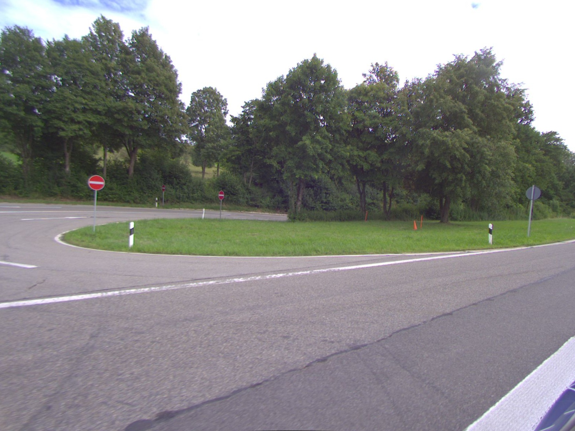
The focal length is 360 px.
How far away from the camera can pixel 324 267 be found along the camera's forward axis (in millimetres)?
9391

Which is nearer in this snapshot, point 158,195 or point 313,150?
point 313,150

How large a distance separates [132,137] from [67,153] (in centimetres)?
634

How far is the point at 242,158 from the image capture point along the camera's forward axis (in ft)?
169

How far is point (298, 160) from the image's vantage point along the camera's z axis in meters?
29.8

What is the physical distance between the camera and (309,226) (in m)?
26.1

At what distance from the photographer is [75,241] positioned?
50.2 ft

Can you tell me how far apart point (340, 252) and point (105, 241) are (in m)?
9.85

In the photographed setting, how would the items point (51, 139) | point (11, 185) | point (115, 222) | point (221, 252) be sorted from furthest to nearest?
point (51, 139), point (11, 185), point (115, 222), point (221, 252)

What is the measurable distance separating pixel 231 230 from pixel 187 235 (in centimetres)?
371

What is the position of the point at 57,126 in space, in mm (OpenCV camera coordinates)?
(-23540, -8778, 36743)

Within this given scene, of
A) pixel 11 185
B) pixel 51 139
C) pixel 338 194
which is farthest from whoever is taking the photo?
pixel 338 194

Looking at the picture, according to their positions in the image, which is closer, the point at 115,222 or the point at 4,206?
the point at 115,222

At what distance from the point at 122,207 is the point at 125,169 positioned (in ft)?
21.9

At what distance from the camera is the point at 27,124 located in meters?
31.4

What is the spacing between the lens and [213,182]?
48185 millimetres

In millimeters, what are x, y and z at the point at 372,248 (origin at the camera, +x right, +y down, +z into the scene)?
(3175, 1194, 13354)

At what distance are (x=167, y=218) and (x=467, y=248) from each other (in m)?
20.9

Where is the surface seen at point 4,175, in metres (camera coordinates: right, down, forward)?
(-25.29, -3.49, 32.25)

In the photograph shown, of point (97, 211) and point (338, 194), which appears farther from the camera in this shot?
point (338, 194)

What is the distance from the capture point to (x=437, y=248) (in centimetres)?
1392

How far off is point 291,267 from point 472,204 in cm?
4522

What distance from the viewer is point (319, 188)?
2182 inches
